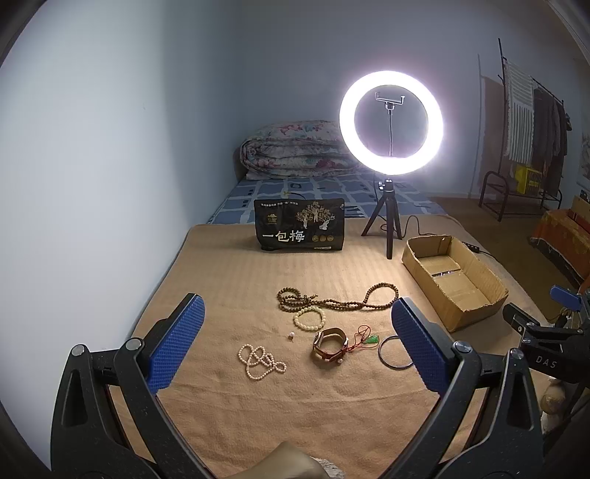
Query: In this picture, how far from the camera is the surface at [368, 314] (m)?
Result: 0.407 metres
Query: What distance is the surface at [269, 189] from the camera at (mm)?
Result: 1139 millimetres
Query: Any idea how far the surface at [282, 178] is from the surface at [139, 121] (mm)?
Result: 940 millimetres
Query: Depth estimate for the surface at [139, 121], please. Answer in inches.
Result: 16.1 inches
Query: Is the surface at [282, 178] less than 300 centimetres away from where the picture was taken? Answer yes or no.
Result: yes
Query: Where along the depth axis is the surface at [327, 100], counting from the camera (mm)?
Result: 1486 millimetres
